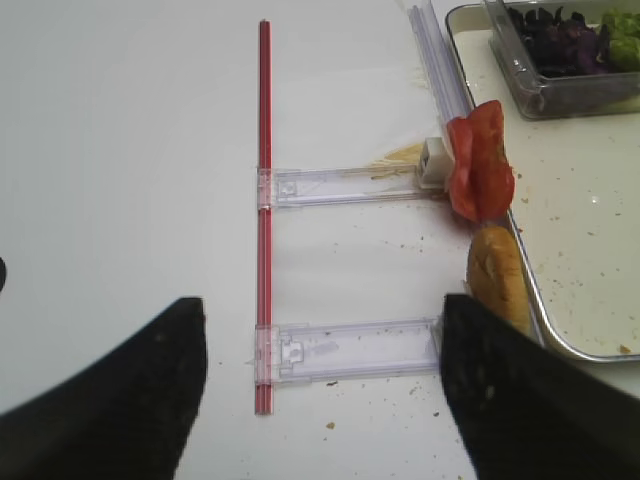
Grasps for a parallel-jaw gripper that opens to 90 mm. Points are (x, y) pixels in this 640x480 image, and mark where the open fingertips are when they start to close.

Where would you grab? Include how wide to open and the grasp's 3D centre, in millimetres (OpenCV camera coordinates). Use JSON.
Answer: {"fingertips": [[402, 167], [521, 178]], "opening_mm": 88, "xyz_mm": [106, -33, 372]}

